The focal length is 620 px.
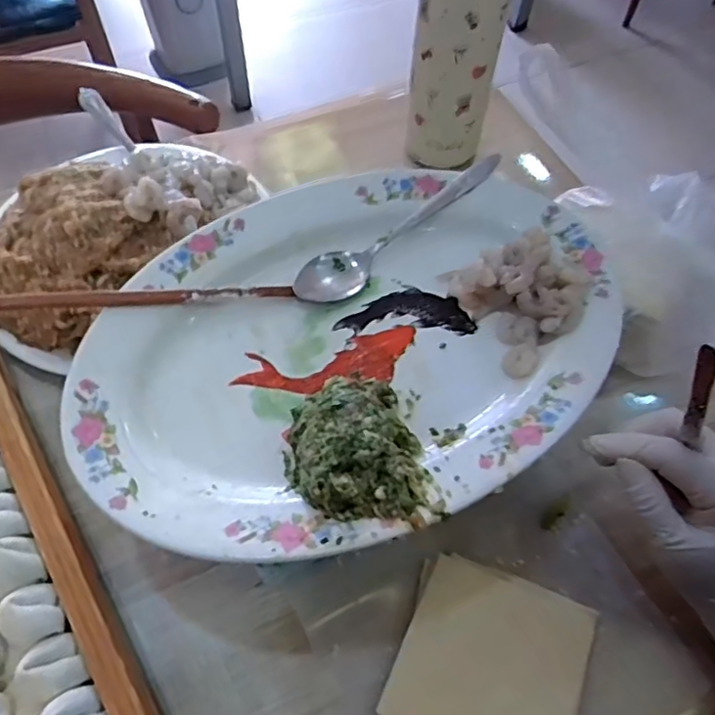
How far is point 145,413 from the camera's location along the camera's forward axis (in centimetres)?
35.6

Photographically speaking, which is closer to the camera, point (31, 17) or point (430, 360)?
point (430, 360)

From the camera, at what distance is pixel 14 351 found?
46.6 centimetres

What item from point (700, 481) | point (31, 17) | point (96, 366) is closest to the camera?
point (700, 481)

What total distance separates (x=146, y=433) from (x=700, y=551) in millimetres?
305

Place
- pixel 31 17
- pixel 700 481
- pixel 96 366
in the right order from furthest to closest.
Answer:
pixel 31 17 → pixel 96 366 → pixel 700 481

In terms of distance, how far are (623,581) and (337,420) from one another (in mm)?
229

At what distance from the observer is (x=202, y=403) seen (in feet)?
1.208

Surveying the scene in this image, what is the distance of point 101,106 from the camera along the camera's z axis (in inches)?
22.24

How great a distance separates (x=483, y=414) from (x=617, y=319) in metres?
0.102

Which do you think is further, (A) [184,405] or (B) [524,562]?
(B) [524,562]

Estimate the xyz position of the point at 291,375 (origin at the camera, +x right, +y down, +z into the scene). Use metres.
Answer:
(-0.041, 0.011, 0.388)

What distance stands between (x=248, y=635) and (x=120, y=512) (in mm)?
127

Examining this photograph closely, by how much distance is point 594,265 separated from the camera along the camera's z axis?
40.1 cm

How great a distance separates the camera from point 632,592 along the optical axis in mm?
405

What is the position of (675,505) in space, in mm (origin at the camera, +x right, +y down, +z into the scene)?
(172, 80, 334)

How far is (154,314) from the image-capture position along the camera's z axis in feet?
1.267

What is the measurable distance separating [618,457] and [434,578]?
0.136 metres

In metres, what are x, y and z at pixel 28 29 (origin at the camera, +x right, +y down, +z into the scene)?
(-0.764, -0.761, 1.433)

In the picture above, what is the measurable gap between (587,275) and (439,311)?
0.319 ft

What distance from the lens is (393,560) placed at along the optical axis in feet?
1.335

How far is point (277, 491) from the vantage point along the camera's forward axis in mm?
335

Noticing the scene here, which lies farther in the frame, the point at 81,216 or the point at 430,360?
the point at 81,216
